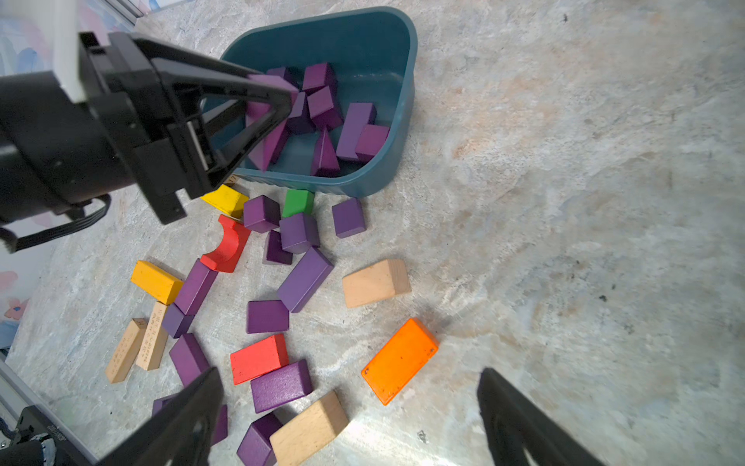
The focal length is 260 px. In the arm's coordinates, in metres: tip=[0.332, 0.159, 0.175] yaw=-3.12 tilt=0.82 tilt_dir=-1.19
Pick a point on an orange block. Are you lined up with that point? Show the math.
Orange block: at (399, 361)
Spot straight below the gripper: (414, 347)
Offset right in the picture ≈ -0.014 m
Offset up in the picture ≈ -0.011 m
Picture right, in the arm's axes = (cos(yaw), sin(yaw)) = (cos(-3.12), sin(-3.12)) = (-1.000, -0.022)
Picture up, in the arm's axes = (-sin(yaw), cos(yaw)) = (0.022, -1.000)
Move = offset right * picture right + offset up * picture up = -0.014 * (-1.000, -0.022) + (-0.011) * (0.022, -1.000) = (0.014, 0.011) m
Goal = tip + move = (0.332, 0.159) + (0.014, 0.011) = (0.346, 0.170) m
Distance to move = sqrt(0.014^2 + 0.011^2) = 0.018 m
Lined up (within 0.02 m)? 0.018 < 0.02, so yes
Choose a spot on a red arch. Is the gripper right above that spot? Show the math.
Red arch: at (227, 244)
Spot straight below the gripper: (414, 347)
Offset right in the picture ≈ -0.227 m
Offset up in the picture ≈ 0.101 m
Picture right, in the arm's axes = (cos(yaw), sin(yaw)) = (cos(-3.12), sin(-3.12)) = (-1.000, -0.022)
Picture up, in the arm's axes = (-sin(yaw), cos(yaw)) = (0.022, -1.000)
Move = offset right * picture right + offset up * picture up = -0.227 * (-1.000, -0.022) + 0.101 * (0.022, -1.000) = (0.229, -0.096) m
Goal = tip + move = (0.332, 0.159) + (0.229, -0.096) = (0.561, 0.063) m
Distance to move = sqrt(0.229^2 + (-0.096)^2) = 0.248 m
Lined up (within 0.02 m)? 0.248 >= 0.02, so no
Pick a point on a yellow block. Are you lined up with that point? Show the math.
Yellow block: at (225, 200)
Spot straight below the gripper: (414, 347)
Offset right in the picture ≈ -0.233 m
Offset up in the picture ≈ 0.154 m
Picture right, in the arm's axes = (cos(yaw), sin(yaw)) = (cos(-3.12), sin(-3.12)) = (-1.000, -0.022)
Picture up, in the arm's axes = (-sin(yaw), cos(yaw)) = (0.022, -1.000)
Move = offset right * picture right + offset up * picture up = -0.233 * (-1.000, -0.022) + 0.154 * (0.022, -1.000) = (0.236, -0.149) m
Goal = tip + move = (0.332, 0.159) + (0.236, -0.149) = (0.568, 0.010) m
Distance to move = sqrt(0.236^2 + (-0.149)^2) = 0.279 m
Lined up (within 0.02 m)? 0.279 >= 0.02, so no
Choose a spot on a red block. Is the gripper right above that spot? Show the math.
Red block: at (258, 360)
Spot straight below the gripper: (414, 347)
Offset right in the picture ≈ -0.165 m
Offset up in the picture ≈ -0.019 m
Picture right, in the arm's axes = (cos(yaw), sin(yaw)) = (cos(-3.12), sin(-3.12)) = (-1.000, -0.022)
Picture up, in the arm's axes = (-sin(yaw), cos(yaw)) = (0.022, -1.000)
Move = offset right * picture right + offset up * picture up = -0.165 * (-1.000, -0.022) + (-0.019) * (0.022, -1.000) = (0.165, 0.023) m
Goal = tip + move = (0.332, 0.159) + (0.165, 0.023) = (0.497, 0.182) m
Distance to move = sqrt(0.165^2 + 0.023^2) = 0.167 m
Lined up (within 0.02 m)? 0.167 >= 0.02, so no
